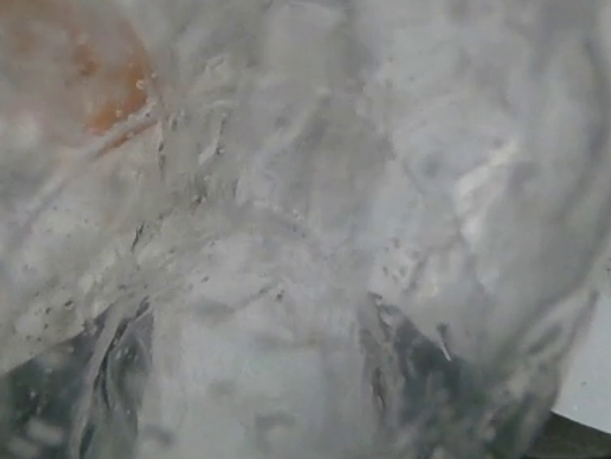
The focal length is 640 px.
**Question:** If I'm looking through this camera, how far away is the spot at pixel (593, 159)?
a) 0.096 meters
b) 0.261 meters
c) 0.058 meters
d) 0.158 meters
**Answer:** b) 0.261 meters

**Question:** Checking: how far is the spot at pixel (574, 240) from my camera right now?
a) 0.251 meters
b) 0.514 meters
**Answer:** a) 0.251 meters

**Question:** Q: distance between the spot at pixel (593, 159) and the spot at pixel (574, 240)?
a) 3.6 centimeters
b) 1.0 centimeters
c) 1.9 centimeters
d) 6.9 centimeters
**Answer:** a) 3.6 centimeters

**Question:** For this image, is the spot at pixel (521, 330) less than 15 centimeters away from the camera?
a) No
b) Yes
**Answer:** a) No

